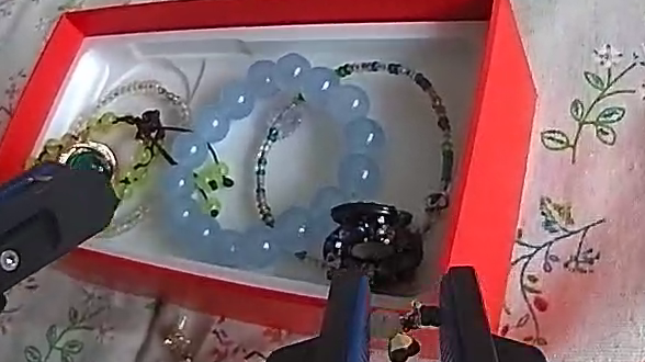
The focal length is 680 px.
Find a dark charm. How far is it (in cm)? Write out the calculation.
Pixel: (376, 228)
Edge pixels: (329, 234), (422, 257)
Span in the image = sqrt((422 - 329)^2 + (257 - 234)^2) = 96 px
Physical span ≈ 2.3 cm
Depth = focal length * physical span / span in the image = 680 * 2.3 / 96 = 16.3 cm
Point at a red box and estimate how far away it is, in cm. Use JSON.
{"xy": [502, 113], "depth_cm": 17.9}
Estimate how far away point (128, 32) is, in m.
0.242
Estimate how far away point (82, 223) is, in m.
0.161
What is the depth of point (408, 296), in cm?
15.4
